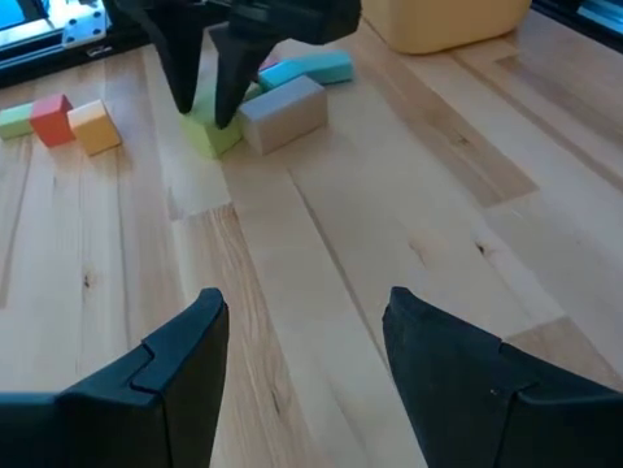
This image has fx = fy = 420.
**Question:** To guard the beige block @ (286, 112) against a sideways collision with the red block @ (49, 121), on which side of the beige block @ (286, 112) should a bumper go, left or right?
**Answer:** Left

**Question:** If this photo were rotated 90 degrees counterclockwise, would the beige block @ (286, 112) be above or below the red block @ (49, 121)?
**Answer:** Above

